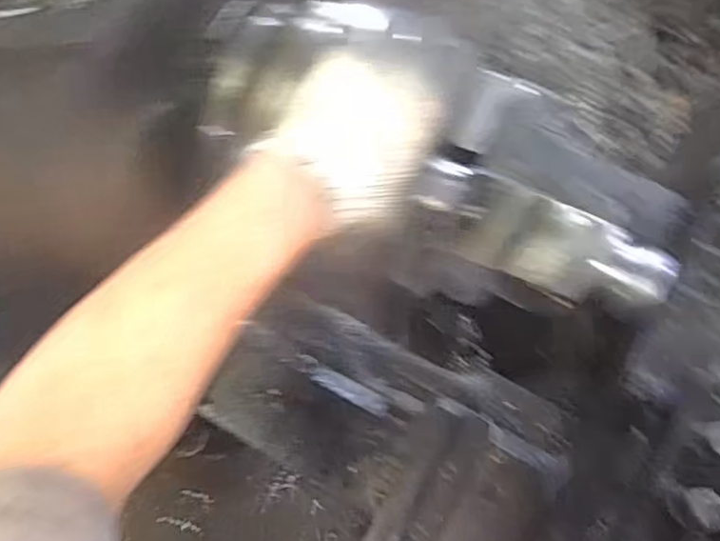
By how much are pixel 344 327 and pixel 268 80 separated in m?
0.266

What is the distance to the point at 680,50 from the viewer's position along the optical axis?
5.514 ft

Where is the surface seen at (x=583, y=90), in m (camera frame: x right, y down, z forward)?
(0.395, -0.320, 1.240)

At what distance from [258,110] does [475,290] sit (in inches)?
8.79

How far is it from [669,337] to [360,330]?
0.275m

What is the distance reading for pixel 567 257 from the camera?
481 millimetres

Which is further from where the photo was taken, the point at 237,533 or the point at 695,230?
the point at 237,533

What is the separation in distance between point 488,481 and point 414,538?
8.2cm

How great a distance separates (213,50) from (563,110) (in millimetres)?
876

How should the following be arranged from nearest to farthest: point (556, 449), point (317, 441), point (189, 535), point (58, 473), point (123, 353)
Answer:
point (58, 473), point (123, 353), point (556, 449), point (317, 441), point (189, 535)

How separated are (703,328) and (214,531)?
3.554 ft

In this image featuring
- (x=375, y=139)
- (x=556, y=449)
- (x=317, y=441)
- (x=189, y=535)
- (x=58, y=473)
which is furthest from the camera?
(x=189, y=535)

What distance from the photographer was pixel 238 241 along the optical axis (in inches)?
12.85

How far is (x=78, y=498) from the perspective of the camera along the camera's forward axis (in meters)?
0.267

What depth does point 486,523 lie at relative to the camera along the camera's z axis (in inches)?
21.53

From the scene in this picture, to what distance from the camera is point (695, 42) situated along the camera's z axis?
1655 mm

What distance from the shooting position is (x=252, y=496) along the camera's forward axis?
1316 mm

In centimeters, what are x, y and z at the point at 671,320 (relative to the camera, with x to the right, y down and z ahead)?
(27.0, 4.7, 60.1)

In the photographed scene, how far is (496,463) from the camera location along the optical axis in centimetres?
57.3

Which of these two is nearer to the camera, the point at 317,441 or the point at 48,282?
the point at 48,282

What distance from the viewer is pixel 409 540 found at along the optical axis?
0.547 meters

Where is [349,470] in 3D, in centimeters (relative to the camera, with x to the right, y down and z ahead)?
(-1.4, 21.0, 65.3)

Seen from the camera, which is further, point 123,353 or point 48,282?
point 48,282
